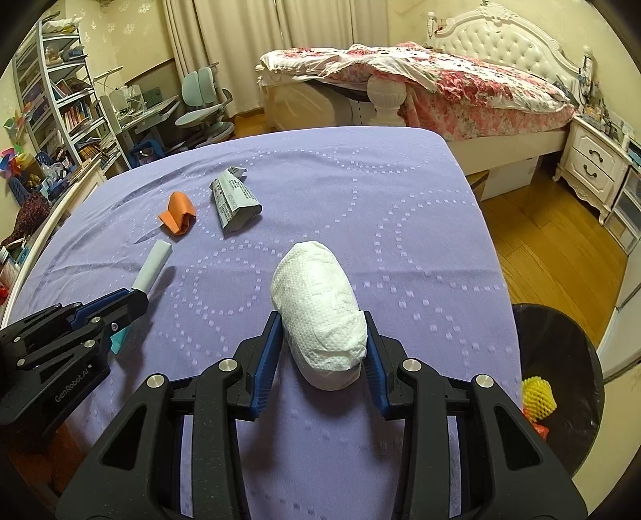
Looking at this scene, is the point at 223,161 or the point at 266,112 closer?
the point at 223,161

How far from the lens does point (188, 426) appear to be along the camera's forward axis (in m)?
0.097

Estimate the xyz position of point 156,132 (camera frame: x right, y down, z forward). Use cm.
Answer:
(-169.8, -130.0, 187.6)

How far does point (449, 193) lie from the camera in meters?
0.186

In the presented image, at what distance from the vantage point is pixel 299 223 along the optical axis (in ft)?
0.616

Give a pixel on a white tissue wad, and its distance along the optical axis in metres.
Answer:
(318, 303), 0.097 metres

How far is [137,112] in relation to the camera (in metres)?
1.533

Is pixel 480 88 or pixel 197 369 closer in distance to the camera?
pixel 197 369

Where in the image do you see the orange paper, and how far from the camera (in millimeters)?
[178,211], 204 millimeters

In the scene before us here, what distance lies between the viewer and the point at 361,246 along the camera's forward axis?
0.162 metres

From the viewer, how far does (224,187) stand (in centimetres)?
20.1

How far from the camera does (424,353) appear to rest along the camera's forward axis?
4.34 inches

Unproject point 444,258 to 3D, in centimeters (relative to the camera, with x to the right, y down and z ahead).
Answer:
(7.9, 0.0, 14.5)

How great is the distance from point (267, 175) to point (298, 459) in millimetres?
244

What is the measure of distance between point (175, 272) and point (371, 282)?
0.492 feet

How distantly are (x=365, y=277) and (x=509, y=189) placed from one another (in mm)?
1397

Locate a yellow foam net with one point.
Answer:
(539,397)

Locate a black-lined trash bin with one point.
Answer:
(561, 367)

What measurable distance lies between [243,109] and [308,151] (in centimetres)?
269.0

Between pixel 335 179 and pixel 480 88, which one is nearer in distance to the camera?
pixel 335 179

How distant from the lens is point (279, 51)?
1.313 m

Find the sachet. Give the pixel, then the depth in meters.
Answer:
[152,266], 0.150 meters
